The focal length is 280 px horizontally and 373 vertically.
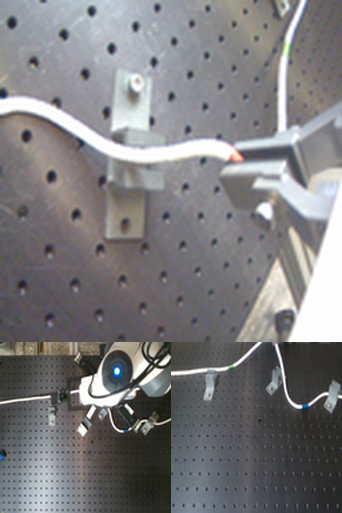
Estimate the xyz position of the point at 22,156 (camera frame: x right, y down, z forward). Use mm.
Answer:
(-89, -7, 150)

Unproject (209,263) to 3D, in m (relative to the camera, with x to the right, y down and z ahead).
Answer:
(0.031, 0.058, 0.237)

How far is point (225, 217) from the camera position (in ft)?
0.81

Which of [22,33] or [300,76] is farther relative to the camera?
[300,76]

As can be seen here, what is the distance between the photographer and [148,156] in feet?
0.49

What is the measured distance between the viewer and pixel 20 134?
0.487 ft

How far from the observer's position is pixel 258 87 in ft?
0.90

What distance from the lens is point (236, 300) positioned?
0.26 m

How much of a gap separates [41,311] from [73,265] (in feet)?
0.10

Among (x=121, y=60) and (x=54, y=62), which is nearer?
(x=54, y=62)

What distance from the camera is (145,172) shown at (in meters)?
0.17

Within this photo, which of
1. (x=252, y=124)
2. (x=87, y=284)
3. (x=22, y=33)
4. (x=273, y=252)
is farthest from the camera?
(x=273, y=252)

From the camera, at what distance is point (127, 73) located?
0.610 feet

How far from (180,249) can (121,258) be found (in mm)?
51

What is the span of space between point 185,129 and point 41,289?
0.469 ft

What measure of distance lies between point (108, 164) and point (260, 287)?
0.20m

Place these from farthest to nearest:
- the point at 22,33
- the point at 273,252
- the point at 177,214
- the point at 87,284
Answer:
the point at 273,252, the point at 177,214, the point at 87,284, the point at 22,33

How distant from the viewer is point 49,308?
0.16 metres

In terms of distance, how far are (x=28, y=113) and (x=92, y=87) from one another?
4.4 centimetres

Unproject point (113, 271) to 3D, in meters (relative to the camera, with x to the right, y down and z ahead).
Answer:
(-0.041, 0.050, 0.185)

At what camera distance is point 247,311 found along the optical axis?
0.885 feet

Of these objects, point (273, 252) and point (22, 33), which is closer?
point (22, 33)

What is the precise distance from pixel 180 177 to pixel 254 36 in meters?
0.15
